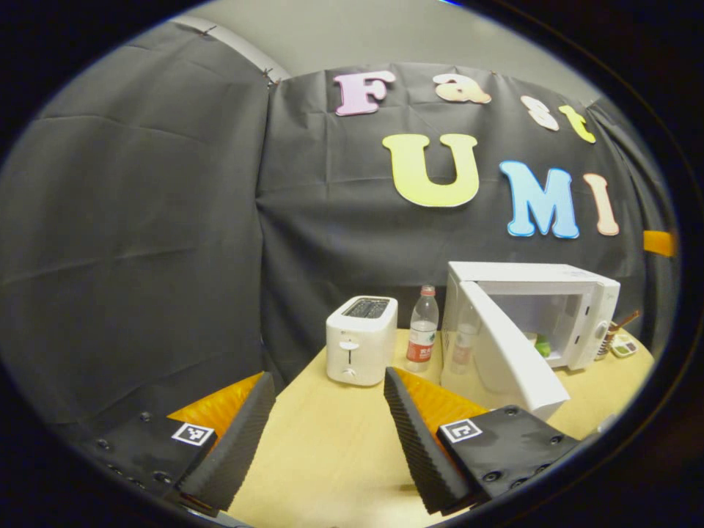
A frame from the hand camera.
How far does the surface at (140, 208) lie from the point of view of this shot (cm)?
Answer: 39.1 cm
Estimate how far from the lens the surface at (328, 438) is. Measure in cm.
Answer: 28.9 cm
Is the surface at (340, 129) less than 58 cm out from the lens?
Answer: no
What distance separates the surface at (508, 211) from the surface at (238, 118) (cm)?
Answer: 109.3 cm
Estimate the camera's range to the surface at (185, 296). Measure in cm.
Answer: 53.1 cm
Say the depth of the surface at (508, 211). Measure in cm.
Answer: 68.0 cm
